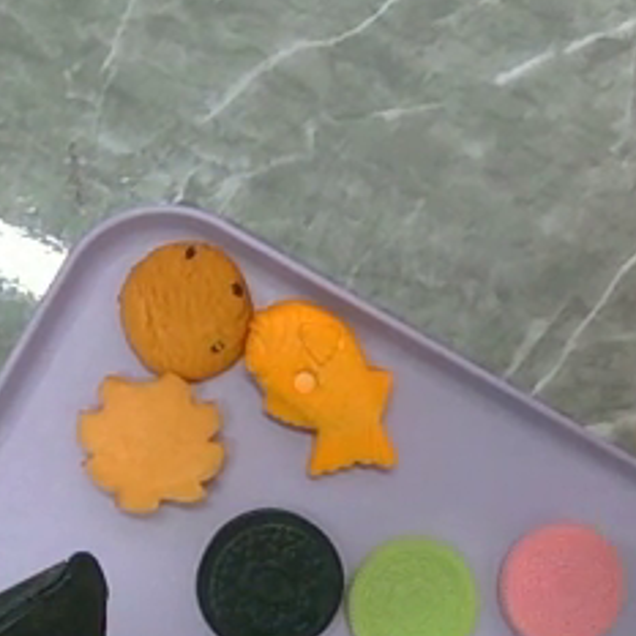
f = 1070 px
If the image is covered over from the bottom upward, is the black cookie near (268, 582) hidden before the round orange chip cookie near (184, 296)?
yes
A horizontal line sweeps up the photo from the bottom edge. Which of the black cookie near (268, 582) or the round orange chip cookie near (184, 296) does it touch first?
the black cookie
